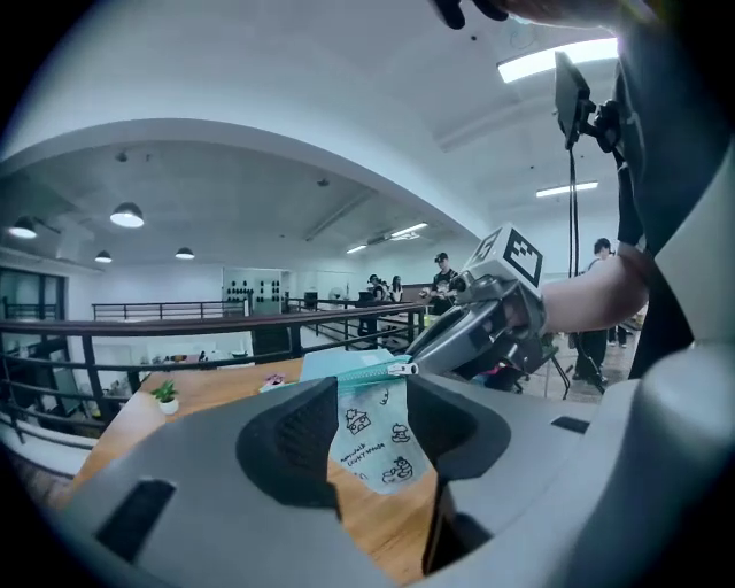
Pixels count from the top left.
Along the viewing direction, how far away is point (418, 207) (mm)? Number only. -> 1915
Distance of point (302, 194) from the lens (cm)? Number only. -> 359.8
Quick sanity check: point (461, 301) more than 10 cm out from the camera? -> Yes
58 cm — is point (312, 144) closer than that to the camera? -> No
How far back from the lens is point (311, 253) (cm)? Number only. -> 640.2
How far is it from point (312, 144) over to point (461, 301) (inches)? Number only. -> 53.6
